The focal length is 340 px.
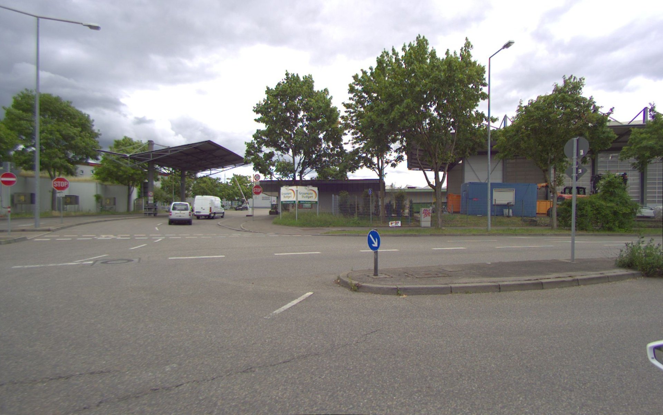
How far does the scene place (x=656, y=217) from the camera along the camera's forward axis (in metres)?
30.4

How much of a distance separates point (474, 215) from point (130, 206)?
5082 cm

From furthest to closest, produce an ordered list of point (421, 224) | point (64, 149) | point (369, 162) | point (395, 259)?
point (64, 149)
point (369, 162)
point (421, 224)
point (395, 259)

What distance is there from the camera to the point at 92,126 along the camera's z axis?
42.6 meters

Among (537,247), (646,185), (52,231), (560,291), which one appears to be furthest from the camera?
(646,185)

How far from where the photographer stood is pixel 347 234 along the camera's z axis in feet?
61.3

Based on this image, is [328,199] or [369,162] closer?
[369,162]

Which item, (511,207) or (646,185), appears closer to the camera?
(511,207)

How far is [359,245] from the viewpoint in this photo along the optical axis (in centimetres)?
1263

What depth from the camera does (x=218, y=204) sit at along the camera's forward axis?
42.5 metres

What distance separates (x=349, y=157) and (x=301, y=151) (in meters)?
11.2

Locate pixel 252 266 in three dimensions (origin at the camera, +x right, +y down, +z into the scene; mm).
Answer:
(-1922, 1277, 8059)

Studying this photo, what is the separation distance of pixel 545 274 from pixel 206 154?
45110mm

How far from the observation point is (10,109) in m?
33.9

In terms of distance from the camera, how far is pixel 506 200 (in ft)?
101

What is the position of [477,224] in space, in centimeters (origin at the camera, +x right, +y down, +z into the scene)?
(1027, 102, 2443)

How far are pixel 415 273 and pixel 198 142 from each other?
3755 centimetres

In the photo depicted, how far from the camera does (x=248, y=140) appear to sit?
3160 cm

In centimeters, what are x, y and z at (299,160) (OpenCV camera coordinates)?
(-330, -452, 3237)

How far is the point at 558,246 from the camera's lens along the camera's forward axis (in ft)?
43.8

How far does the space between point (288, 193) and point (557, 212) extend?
67.9ft

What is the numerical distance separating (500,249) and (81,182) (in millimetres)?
53344

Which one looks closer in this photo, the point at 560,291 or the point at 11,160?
the point at 560,291
